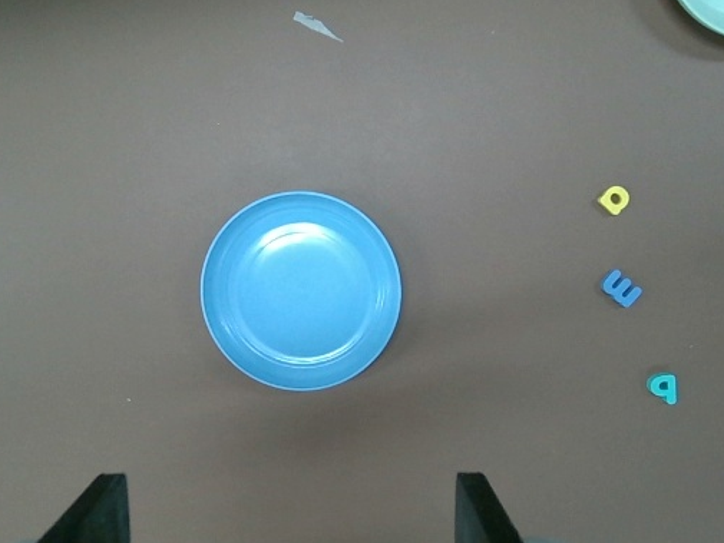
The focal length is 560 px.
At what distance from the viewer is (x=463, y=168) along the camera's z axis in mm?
562

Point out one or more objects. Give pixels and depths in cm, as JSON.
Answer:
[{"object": "blue plate", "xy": [303, 291], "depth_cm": 56.1}]

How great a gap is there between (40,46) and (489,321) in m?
0.535

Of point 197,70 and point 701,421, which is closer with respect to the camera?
point 197,70

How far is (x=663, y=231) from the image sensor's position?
572mm

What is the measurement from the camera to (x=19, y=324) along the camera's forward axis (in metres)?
0.565

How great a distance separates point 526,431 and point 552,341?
0.323ft

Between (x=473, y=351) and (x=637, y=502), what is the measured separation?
0.777ft

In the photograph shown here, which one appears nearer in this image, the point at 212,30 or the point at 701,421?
the point at 212,30

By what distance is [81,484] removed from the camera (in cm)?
58.1

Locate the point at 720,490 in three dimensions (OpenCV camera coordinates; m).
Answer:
(0.372, 0.229, 0.595)

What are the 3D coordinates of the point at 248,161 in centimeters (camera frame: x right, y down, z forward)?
(-11.5, -11.1, 55.6)

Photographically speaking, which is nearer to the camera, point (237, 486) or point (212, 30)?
point (212, 30)

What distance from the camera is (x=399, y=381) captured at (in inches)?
22.78

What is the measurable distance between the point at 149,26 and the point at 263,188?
197mm

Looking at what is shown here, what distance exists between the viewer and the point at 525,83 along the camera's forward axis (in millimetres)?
556

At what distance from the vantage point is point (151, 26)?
0.543 metres

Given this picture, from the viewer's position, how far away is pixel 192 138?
0.553 m
